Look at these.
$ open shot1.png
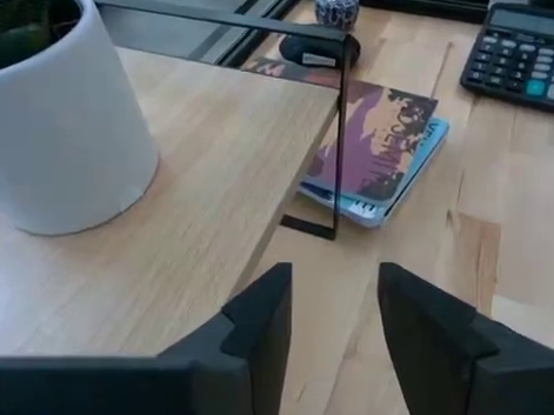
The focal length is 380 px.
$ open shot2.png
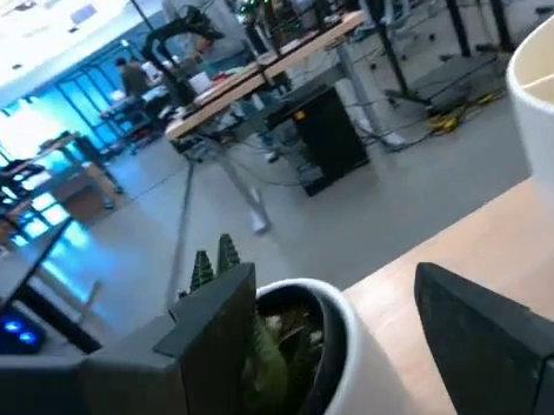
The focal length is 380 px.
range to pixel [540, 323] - 6.6 cm
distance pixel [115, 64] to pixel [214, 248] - 312.3 cm
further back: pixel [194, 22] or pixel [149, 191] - pixel [149, 191]
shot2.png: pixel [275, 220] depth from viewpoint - 247.9 cm
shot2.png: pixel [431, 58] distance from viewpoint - 307.3 cm
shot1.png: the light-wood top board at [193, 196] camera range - 17.6 cm
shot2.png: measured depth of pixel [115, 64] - 457.4 cm
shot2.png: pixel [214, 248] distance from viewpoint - 262.7 cm
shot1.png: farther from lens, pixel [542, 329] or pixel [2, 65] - pixel [542, 329]
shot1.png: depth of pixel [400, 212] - 33.9 cm
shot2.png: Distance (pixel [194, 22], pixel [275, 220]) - 130.2 cm
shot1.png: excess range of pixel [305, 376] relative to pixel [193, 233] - 9.6 cm
